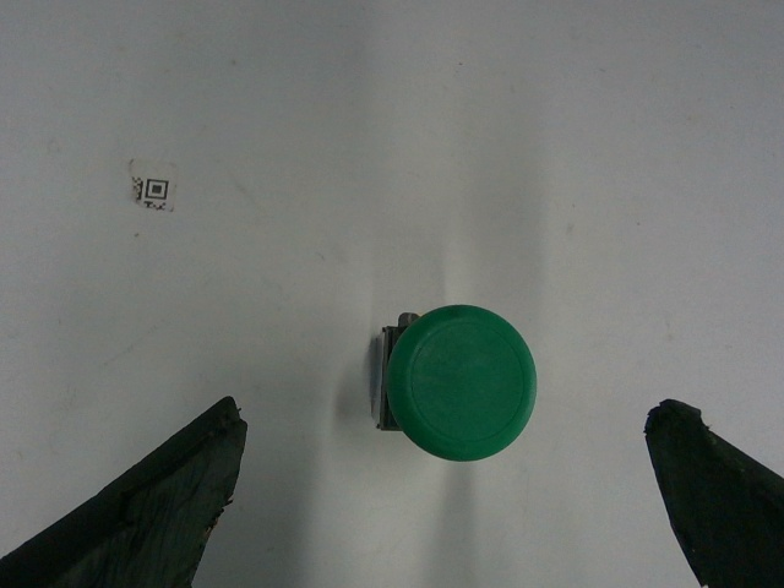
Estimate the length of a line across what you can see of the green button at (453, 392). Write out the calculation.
Physical size ≈ 3.6 cm
Opposite edges: (453, 305), (453, 461)
Apparent size = 461 − 305 = 156 px
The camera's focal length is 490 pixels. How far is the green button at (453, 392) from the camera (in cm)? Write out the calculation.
Depth = focal length × physical size ÷ apparent size = 490 × 3.6 ÷ 156 = 11.3 cm
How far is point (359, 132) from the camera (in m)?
0.201
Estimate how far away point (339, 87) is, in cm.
20.3
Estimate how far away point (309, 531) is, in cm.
17.8
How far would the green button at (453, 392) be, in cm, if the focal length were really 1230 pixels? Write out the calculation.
Depth = focal length × physical size ÷ apparent size = 1230 × 3.6 ÷ 156 = 28.4 cm
